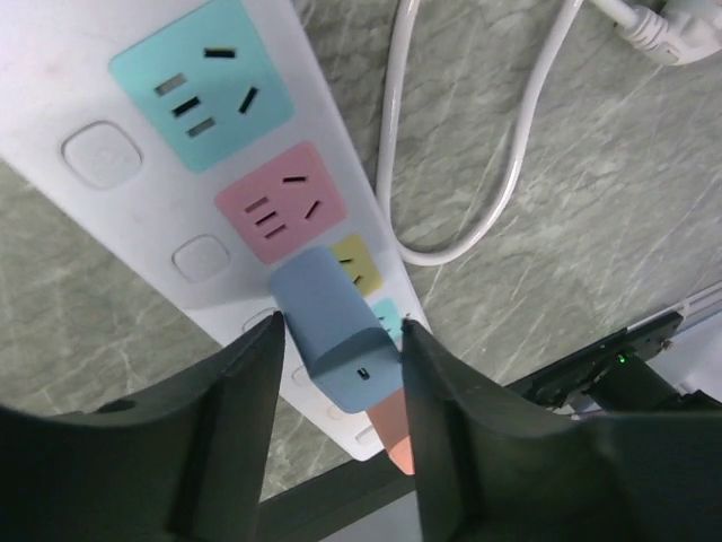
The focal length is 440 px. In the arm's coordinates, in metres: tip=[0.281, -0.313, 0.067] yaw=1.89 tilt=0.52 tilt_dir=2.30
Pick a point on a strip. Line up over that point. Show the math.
Strip: at (147, 216)
Where the gripper would land: (342, 326)
Error right in the picture ~ -0.048 m
Error up in the picture ~ 0.042 m
Picture right, in the arm's axes = (cos(yaw), sin(yaw)) = (cos(1.89), sin(1.89)) = (-0.314, 0.949)
Picture up, in the arm's axes = (-sin(yaw), cos(yaw)) = (-0.949, -0.314)
Move = error right * picture right + error up * picture up = -0.048 * (-0.314, 0.949) + 0.042 * (-0.949, -0.314) = (-0.025, -0.059) m
Goal = tip + move = (0.281, -0.313) + (-0.025, -0.059) = (0.256, -0.372) m
Distance to move = sqrt((-0.025)**2 + (-0.059)**2) = 0.064 m
Lined up before moving (within 0.02 m)? 0.064 >= 0.02, so no
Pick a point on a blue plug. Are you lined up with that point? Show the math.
Blue plug: at (328, 317)
Where the gripper would land: (342, 326)
Error right in the picture ~ -0.006 m
Error up in the picture ~ 0.009 m
Picture right, in the arm's axes = (cos(yaw), sin(yaw)) = (cos(1.89), sin(1.89)) = (-0.314, 0.949)
Picture up, in the arm's axes = (-sin(yaw), cos(yaw)) = (-0.949, -0.314)
Move = error right * picture right + error up * picture up = -0.006 * (-0.314, 0.949) + 0.009 * (-0.949, -0.314) = (-0.007, -0.009) m
Goal = tip + move = (0.281, -0.313) + (-0.007, -0.009) = (0.274, -0.322) m
Distance to move = sqrt((-0.007)**2 + (-0.009)**2) = 0.011 m
Lined up (within 0.02 m)? 0.011 < 0.02, so yes
